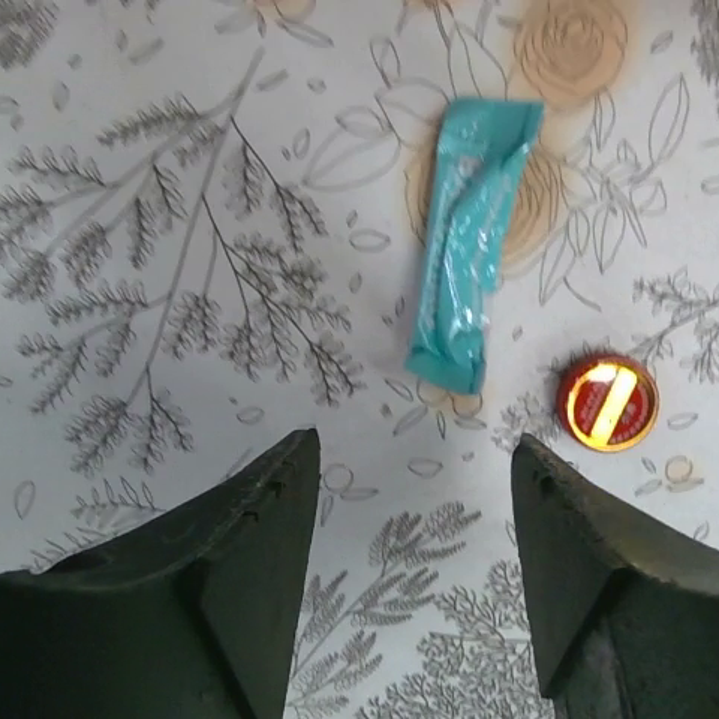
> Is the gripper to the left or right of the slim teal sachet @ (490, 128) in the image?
left
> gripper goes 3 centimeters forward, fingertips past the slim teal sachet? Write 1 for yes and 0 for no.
0
